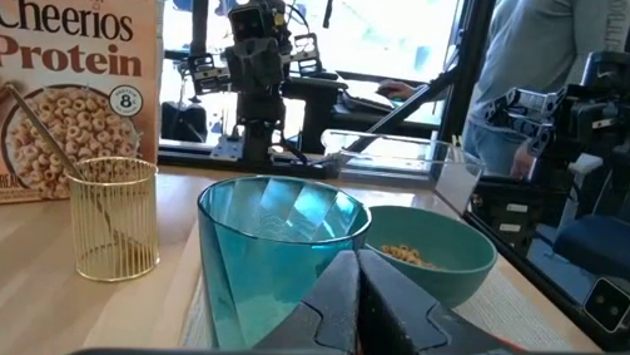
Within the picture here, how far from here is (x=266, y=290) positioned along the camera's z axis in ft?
0.541

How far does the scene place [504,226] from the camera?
85.1 centimetres

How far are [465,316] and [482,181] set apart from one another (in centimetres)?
49.8

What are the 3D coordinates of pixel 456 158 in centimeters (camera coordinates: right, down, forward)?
(25.4, -3.3, 72.9)

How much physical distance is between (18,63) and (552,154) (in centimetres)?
93.3

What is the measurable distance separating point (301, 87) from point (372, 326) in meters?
1.058

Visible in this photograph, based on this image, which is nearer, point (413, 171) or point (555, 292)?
point (555, 292)

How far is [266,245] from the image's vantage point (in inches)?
6.30

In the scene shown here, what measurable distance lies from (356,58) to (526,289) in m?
3.284

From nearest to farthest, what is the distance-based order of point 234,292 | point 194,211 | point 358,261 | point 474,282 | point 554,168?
1. point 358,261
2. point 234,292
3. point 474,282
4. point 194,211
5. point 554,168

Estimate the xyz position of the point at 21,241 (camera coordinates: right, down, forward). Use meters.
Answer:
(-0.320, 0.070, 0.435)

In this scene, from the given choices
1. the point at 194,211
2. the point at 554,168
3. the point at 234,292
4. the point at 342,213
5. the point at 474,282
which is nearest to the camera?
the point at 234,292

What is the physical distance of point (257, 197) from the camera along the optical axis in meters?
0.226

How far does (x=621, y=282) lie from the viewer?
419 millimetres

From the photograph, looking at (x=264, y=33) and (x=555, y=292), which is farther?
(x=264, y=33)

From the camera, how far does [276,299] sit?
165 millimetres

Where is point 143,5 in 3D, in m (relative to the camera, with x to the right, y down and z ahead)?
(-0.225, -0.224, 0.537)

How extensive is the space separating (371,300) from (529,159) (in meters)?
1.004

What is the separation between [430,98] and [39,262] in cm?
65.3

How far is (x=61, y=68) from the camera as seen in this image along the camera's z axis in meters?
0.513

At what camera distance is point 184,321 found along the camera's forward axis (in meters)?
0.345

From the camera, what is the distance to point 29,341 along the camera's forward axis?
0.303 meters

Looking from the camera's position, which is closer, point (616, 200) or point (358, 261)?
point (358, 261)
